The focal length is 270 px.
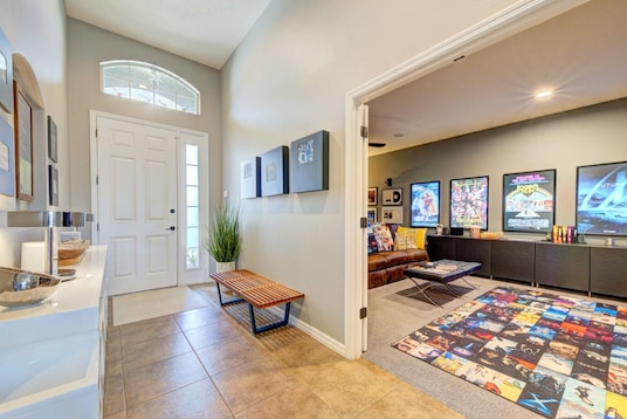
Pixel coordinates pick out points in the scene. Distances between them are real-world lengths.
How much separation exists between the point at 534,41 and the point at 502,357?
2.60 meters

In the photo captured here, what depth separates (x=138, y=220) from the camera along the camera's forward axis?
149 inches

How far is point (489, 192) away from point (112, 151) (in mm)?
5760

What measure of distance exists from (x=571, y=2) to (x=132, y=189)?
4.43 m

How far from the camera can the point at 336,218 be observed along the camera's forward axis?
213cm

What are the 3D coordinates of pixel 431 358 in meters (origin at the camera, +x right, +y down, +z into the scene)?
(0.91, 1.14, 1.96)

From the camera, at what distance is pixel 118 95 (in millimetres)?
3702

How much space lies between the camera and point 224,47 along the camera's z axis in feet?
12.6

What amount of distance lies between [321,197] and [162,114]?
9.90 feet

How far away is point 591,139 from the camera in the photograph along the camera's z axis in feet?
11.2

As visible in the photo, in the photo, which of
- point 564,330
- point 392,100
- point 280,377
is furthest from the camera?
point 392,100

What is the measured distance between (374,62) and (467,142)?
12.8 feet

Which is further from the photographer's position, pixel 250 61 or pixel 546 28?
pixel 250 61

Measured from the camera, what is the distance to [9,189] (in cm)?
130

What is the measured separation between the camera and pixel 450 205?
505 centimetres

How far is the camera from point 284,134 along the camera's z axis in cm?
279

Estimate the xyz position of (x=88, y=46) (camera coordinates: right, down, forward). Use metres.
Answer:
(-2.75, -2.01, 3.50)

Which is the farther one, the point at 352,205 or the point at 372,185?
the point at 372,185

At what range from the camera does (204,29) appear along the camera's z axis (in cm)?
347

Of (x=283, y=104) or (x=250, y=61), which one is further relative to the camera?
(x=250, y=61)

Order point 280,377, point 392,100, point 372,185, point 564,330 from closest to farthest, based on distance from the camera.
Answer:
point 280,377
point 564,330
point 392,100
point 372,185

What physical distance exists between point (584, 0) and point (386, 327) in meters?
2.53

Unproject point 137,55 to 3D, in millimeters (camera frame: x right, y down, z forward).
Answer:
(-2350, -2076, 3786)
